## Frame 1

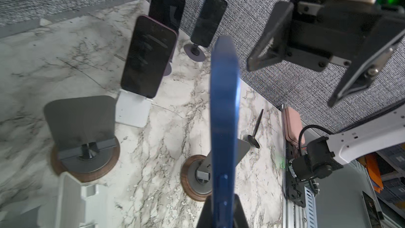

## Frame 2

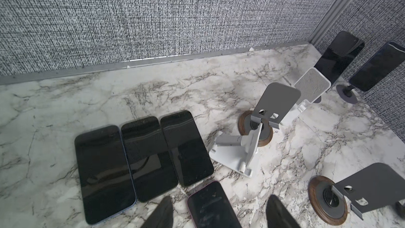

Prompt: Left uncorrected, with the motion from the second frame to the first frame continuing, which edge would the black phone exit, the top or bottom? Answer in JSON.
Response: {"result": "top"}

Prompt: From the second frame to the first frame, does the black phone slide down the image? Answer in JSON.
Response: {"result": "no"}

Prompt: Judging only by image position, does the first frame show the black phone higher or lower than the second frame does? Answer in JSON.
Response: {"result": "higher"}

